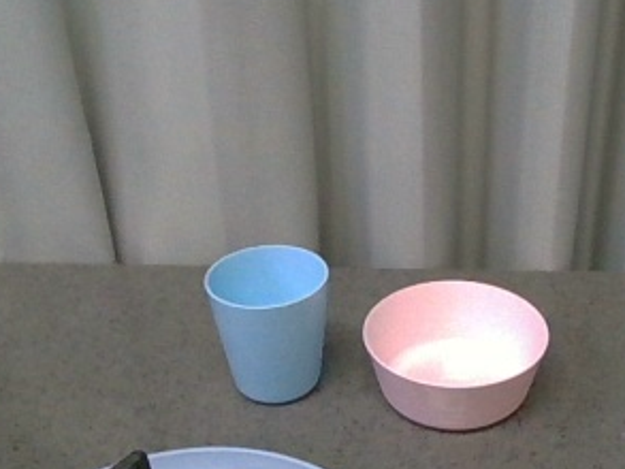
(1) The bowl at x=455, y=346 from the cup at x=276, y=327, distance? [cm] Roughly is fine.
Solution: 14
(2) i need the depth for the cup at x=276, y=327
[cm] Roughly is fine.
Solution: 51
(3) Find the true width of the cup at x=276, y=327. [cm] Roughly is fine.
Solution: 7
